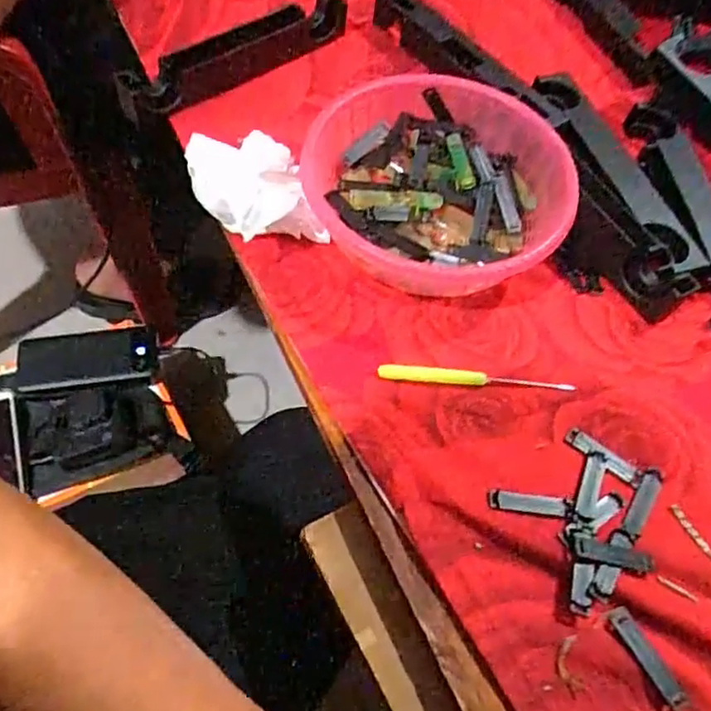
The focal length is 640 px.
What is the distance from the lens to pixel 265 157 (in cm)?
39.3

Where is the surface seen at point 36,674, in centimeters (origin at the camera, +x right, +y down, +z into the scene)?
(-9.5, 9.5, 19.1)

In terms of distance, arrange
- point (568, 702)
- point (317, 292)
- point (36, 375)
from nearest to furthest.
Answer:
point (568, 702), point (317, 292), point (36, 375)

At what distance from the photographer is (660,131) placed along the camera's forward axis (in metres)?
0.474

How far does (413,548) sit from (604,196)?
0.852 feet

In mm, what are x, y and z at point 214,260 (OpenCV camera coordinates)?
(-191, -129, 865)

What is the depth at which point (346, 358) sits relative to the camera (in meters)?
0.378

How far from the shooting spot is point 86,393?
2.375 ft

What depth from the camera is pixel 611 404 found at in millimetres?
380

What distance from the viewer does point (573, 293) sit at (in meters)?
0.413

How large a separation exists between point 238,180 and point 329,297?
8.8 centimetres

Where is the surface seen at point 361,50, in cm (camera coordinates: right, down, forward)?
(0.5, -24.9, 52.3)

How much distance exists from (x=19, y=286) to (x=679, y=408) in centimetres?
93.1

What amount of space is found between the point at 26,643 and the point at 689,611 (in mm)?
300

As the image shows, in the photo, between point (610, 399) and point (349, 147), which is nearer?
point (610, 399)

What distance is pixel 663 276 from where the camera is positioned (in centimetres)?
41.2

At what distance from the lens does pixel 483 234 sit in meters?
0.421

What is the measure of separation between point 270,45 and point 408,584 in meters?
0.404

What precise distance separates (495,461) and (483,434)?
1.7 cm

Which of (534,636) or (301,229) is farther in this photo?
(301,229)

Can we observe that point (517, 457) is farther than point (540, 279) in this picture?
No

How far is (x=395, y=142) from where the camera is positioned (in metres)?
0.444

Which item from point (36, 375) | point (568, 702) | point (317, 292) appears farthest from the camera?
point (36, 375)
